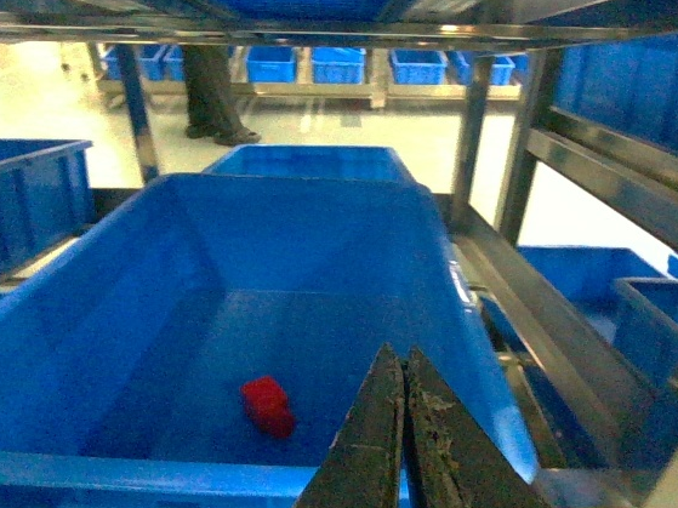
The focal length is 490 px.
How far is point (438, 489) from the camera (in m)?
0.071
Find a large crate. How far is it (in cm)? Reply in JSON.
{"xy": [216, 283], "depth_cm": 66.2}
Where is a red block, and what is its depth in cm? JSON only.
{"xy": [265, 397], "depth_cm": 44.4}
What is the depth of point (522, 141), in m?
0.950
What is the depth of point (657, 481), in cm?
36.9
